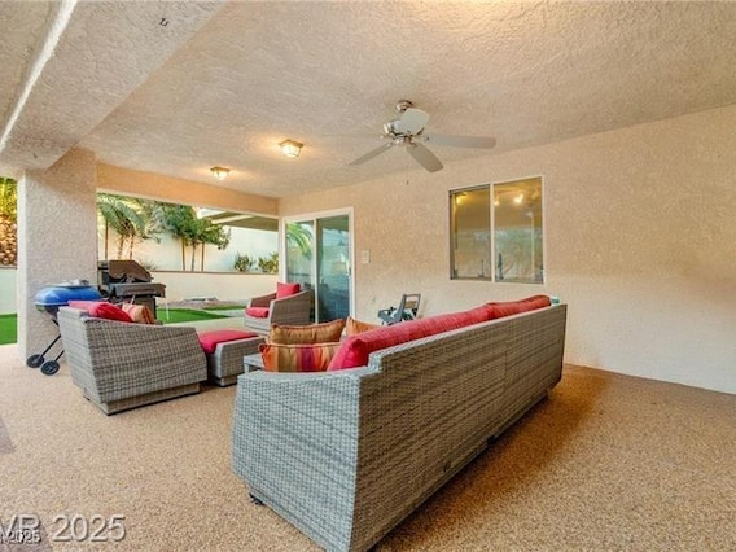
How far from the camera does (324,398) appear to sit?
50.7 inches

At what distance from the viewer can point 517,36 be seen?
2159 millimetres

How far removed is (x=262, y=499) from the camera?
1.63m

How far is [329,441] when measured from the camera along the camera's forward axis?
128cm

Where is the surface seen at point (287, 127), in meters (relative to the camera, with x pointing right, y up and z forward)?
(-0.81, 1.51, 3.64)

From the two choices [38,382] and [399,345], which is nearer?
[399,345]

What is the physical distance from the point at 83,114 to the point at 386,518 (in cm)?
336

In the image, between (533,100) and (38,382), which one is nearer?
(533,100)

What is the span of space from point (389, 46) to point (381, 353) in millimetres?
2032

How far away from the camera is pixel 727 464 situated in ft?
6.27

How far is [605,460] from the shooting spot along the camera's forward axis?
6.48ft

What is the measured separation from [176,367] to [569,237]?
4.14 meters

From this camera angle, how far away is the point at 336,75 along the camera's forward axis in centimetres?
265

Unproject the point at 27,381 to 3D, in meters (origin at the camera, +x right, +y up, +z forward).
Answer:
(-3.28, -1.02, 3.58)

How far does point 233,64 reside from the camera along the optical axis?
100.0 inches

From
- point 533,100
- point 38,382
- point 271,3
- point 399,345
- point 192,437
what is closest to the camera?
point 399,345

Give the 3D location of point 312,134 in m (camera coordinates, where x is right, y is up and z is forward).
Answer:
(-0.58, 1.52, 3.81)

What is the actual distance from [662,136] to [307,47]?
341 cm

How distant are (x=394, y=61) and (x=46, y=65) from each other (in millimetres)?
2060

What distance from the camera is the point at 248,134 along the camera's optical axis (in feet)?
12.6

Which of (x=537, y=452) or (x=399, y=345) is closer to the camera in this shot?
(x=399, y=345)

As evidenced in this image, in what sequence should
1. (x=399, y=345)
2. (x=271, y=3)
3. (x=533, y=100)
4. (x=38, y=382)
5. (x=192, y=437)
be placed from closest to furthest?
(x=399, y=345) → (x=271, y=3) → (x=192, y=437) → (x=533, y=100) → (x=38, y=382)

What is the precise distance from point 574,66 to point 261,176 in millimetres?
4499
